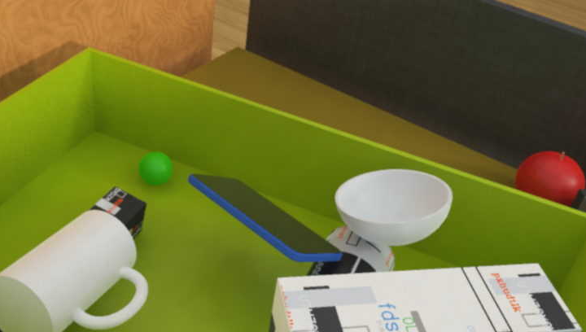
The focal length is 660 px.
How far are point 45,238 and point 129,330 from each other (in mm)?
155

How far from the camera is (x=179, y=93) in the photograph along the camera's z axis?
760 mm

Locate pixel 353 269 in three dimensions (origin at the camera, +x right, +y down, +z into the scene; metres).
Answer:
(0.056, 0.096, 0.608)

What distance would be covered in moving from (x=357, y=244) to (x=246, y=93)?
0.410m

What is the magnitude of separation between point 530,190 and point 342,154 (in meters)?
0.254

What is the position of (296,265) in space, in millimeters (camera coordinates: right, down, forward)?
(4, 107, 705)

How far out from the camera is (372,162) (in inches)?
27.85

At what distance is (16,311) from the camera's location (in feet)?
1.662

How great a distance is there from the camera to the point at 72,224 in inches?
22.17

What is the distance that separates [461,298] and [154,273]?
0.324 m

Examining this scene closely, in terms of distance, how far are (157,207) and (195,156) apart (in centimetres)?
8.9

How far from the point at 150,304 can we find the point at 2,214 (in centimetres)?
20.7

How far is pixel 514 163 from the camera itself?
95.1cm

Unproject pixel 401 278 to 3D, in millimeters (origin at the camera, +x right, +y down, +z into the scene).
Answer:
(81, 84, 491)

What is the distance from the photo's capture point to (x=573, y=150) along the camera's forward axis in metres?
0.894

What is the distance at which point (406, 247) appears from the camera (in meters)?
0.750

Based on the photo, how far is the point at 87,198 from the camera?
74.4cm

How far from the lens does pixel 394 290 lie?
18.93 inches
